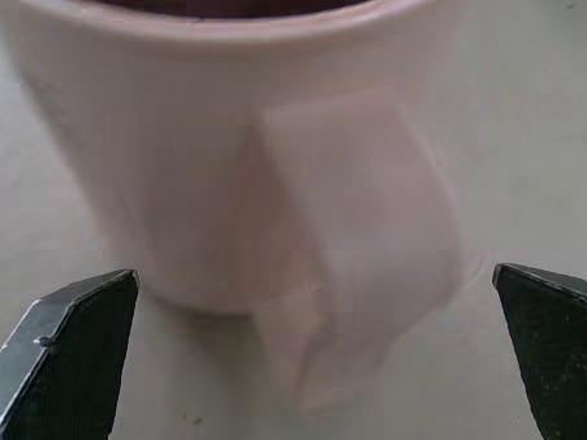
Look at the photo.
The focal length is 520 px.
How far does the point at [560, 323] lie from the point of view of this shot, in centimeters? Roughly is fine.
8 centimeters
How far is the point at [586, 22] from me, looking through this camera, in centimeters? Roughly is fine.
21 centimeters
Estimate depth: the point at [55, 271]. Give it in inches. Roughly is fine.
5 inches
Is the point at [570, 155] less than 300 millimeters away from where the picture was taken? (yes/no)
yes
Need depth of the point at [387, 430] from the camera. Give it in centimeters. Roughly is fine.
12 centimeters
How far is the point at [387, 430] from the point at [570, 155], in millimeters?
113 millimeters
